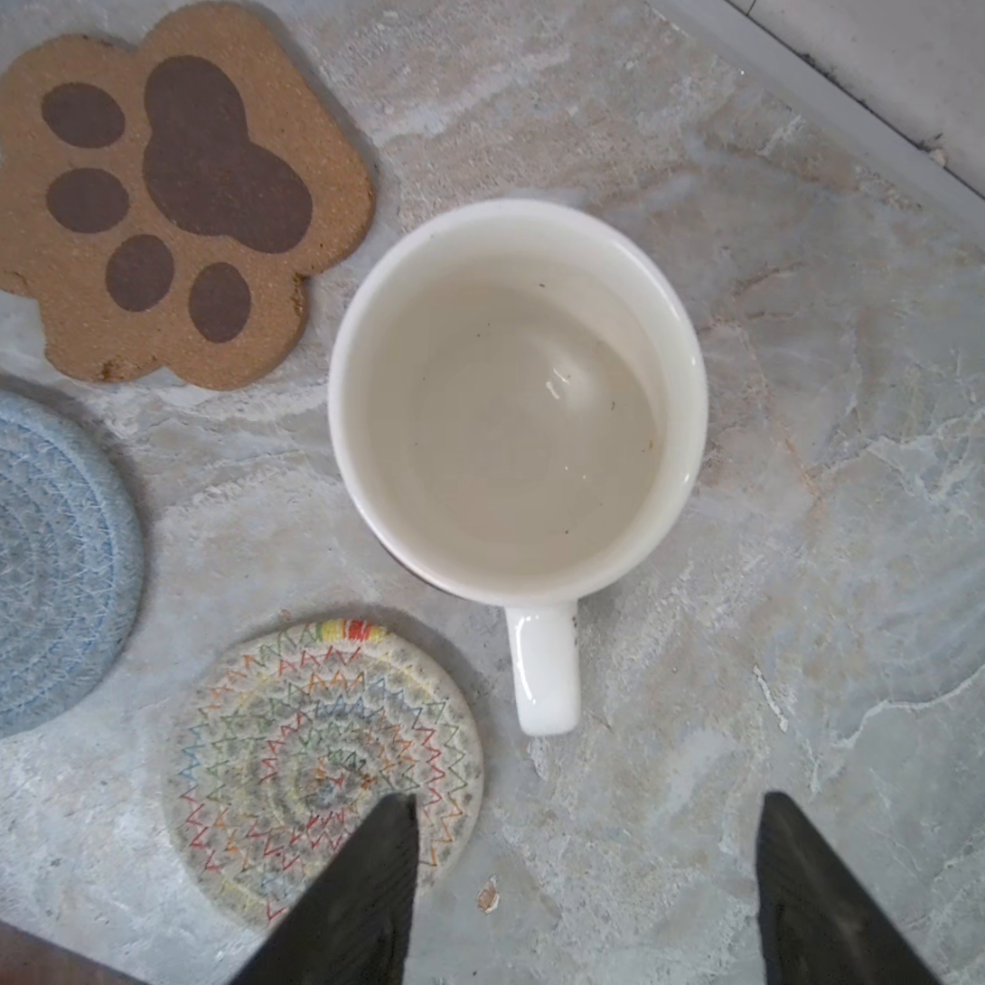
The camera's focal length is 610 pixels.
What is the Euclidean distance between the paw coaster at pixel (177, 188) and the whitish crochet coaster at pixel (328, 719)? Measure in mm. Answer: 177
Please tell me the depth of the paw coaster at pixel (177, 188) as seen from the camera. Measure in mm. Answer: 202
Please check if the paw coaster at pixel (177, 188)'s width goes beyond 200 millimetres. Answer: no
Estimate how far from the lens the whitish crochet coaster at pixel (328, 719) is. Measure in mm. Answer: 216
